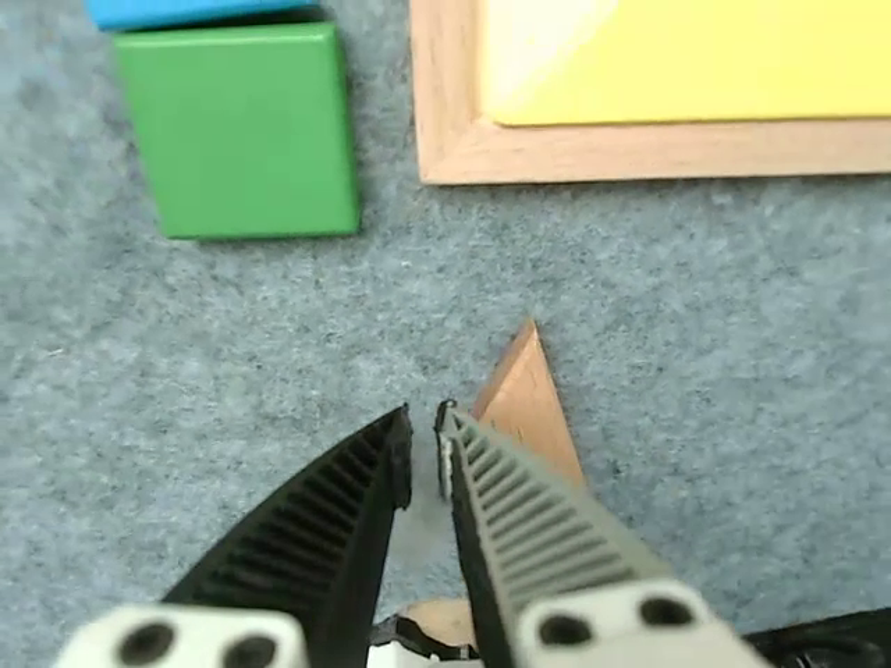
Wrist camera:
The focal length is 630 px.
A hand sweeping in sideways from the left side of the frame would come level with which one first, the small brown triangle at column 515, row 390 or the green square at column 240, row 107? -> the green square
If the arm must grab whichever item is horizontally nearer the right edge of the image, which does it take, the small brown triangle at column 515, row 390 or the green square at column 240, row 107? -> the small brown triangle
